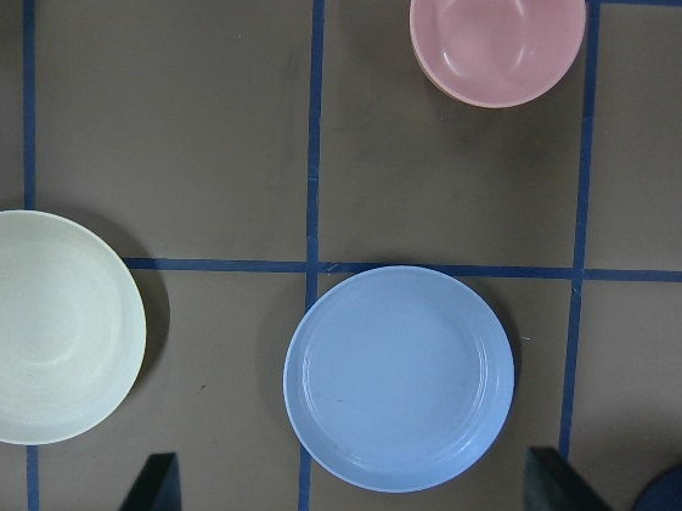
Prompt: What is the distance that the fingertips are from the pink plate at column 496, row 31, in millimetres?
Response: 431

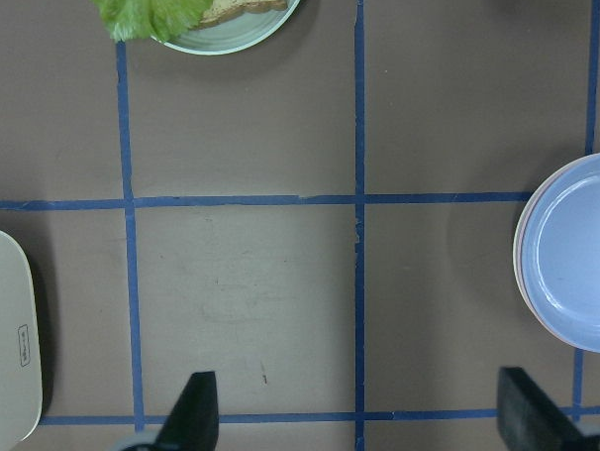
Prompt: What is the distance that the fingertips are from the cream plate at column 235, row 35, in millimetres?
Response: 392

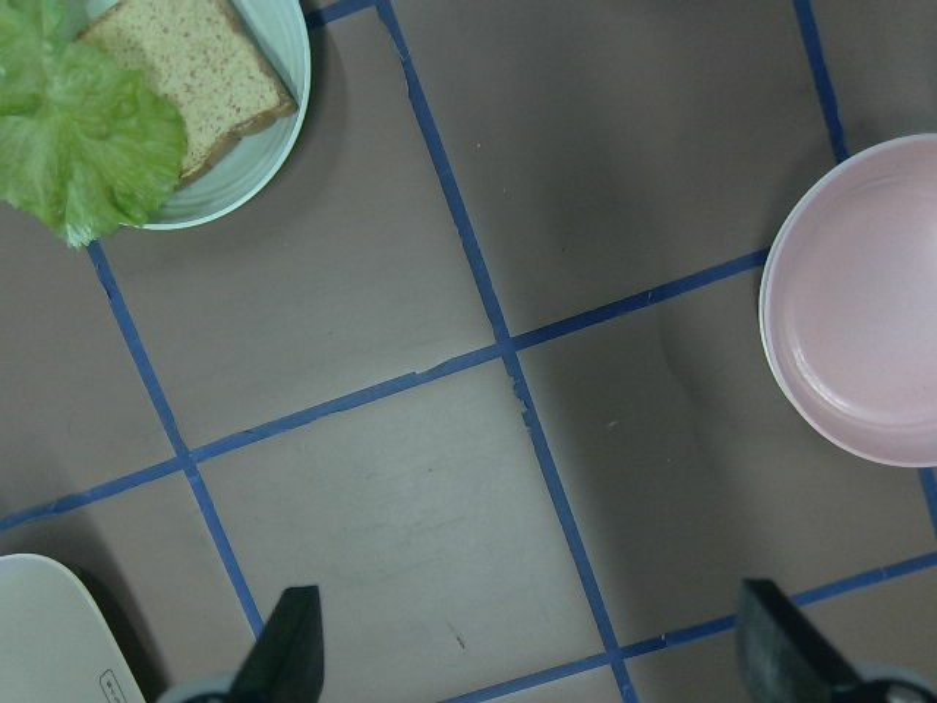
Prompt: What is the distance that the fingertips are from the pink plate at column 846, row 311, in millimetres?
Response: 367

